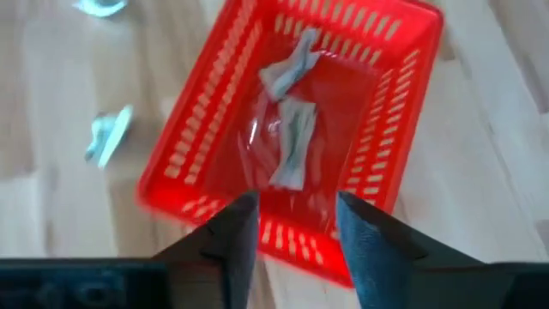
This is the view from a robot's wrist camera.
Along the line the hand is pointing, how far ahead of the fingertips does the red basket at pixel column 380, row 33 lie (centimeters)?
Ignoring sideways offset, the red basket at pixel column 380, row 33 is ahead of the fingertips along the approach axis by 9.4 cm.
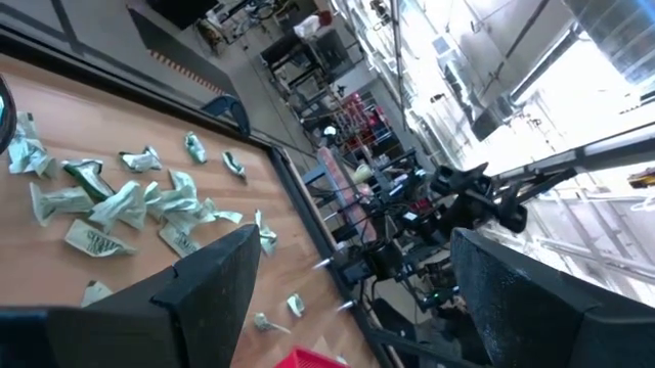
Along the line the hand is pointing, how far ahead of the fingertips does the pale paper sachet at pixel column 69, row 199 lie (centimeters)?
Ignoring sideways offset, the pale paper sachet at pixel column 69, row 199 is ahead of the fingertips along the approach axis by 15.0 cm.
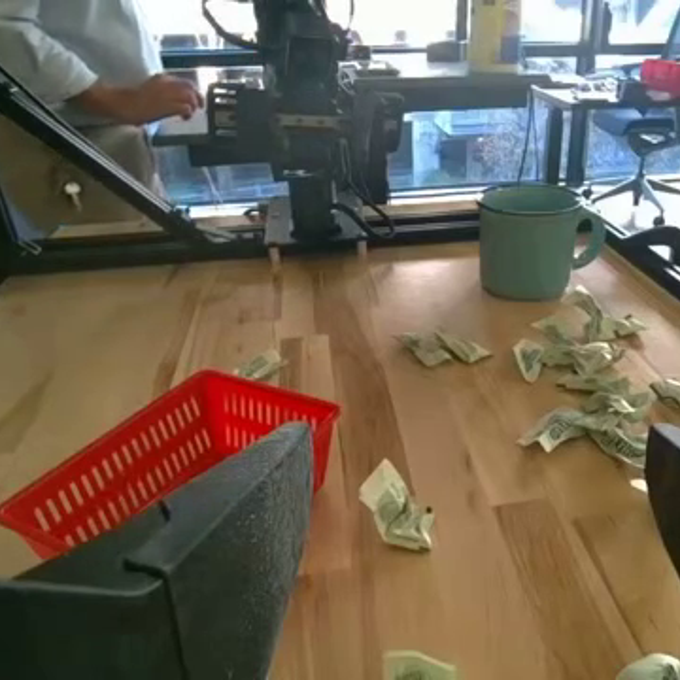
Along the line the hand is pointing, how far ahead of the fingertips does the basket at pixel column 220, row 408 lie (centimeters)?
Ignoring sideways offset, the basket at pixel column 220, row 408 is ahead of the fingertips along the approach axis by 27.9 cm.
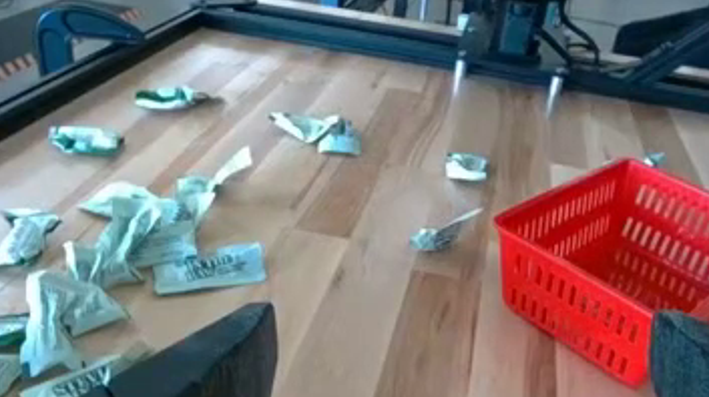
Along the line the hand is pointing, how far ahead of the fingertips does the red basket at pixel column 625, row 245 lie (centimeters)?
Ignoring sideways offset, the red basket at pixel column 625, row 245 is ahead of the fingertips along the approach axis by 32.5 cm.
